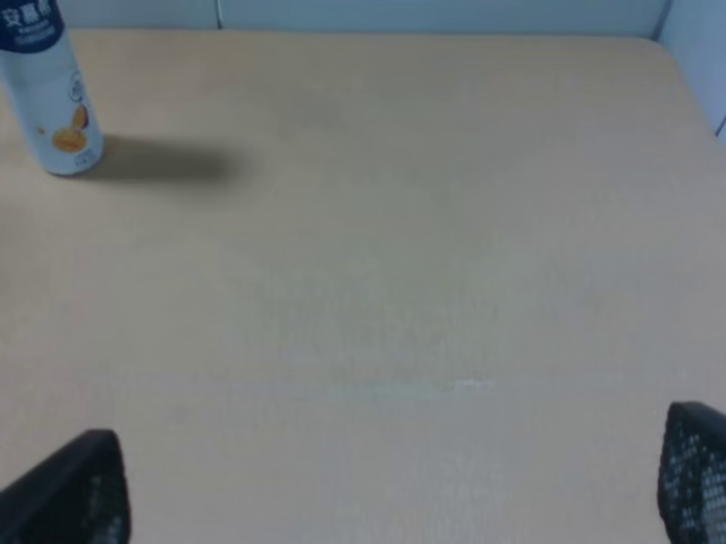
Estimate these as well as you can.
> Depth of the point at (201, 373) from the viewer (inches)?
15.9 in
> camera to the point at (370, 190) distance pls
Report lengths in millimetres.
510 mm
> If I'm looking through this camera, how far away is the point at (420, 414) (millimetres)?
394 mm
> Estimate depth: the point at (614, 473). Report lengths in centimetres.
37.8 cm
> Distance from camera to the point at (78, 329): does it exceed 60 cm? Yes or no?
no
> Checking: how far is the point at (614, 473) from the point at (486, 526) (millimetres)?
79 mm
